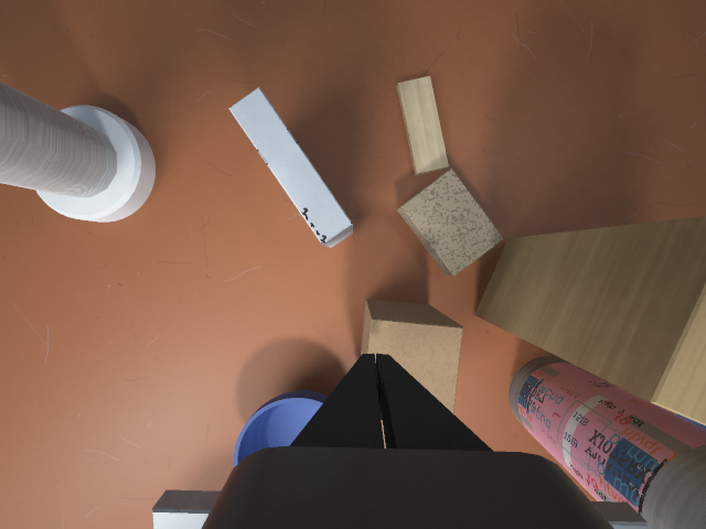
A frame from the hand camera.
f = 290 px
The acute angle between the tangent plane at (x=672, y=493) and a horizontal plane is 90°.
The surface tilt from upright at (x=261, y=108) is 90°.
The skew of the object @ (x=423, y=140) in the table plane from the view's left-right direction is 78°.
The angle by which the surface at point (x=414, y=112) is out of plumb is 90°.
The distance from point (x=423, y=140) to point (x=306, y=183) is 0.118 m.
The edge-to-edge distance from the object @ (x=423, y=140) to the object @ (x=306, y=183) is 0.070 m.
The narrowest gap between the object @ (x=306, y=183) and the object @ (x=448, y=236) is 0.042 m.
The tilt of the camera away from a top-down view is 2°.
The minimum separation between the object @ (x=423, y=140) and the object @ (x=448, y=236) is 0.005 m.
